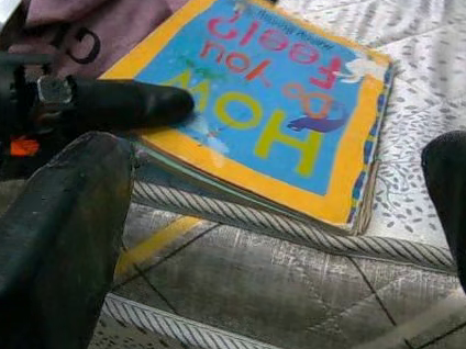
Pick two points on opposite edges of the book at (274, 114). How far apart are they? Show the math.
Real size: about 17.7 cm
Endpoints: (135, 47), (374, 162)
Size in the image = sqrt((374 - 135)^2 + (162 - 47)^2) = 265 px
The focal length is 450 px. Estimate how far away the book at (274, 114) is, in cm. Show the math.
Distance from the camera = focal length * real size / size in the image = 450 * 17.7 / 265 = 30.1 cm
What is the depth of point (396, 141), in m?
0.297
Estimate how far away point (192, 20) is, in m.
0.352
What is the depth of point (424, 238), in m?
0.230
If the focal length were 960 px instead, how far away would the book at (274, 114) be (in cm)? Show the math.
Distance from the camera = focal length * real size / size in the image = 960 * 17.7 / 265 = 64.1 cm
